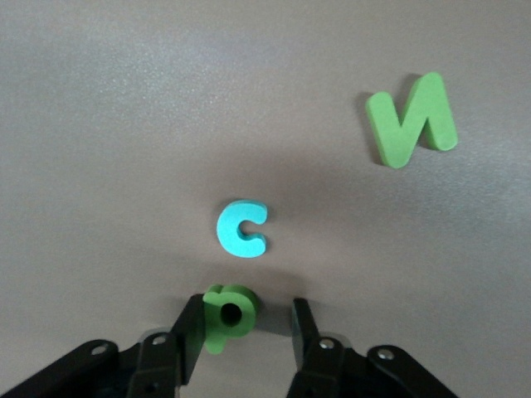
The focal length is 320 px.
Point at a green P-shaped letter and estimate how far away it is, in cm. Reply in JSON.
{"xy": [231, 304], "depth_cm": 15.6}
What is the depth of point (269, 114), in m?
0.136
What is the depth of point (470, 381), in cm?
16.0
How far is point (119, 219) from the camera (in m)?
0.148
